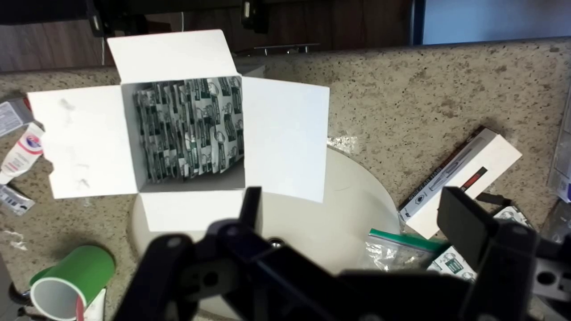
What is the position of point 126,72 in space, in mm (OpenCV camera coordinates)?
(-129, -70, 262)

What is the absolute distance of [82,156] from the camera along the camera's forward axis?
10.95 inches

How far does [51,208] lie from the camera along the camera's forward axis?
0.49 m

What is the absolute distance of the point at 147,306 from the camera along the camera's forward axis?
8.2 centimetres

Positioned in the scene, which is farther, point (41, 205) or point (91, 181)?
point (41, 205)

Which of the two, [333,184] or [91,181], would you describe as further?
[333,184]

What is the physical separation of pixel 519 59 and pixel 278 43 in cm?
94.4

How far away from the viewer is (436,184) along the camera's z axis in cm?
42.3

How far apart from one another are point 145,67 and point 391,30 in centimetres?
112.9

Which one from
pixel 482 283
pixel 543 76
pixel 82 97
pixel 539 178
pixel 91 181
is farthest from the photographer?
pixel 539 178

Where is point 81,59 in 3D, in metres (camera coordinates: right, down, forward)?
(-0.798, -0.392, 1.266)

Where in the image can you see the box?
(286, 138)

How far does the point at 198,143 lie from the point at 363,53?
9.15 inches

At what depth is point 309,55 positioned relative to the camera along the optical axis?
405 millimetres

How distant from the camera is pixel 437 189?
414mm

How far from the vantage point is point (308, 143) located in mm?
253

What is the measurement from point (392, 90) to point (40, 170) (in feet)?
1.64

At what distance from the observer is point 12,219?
503mm
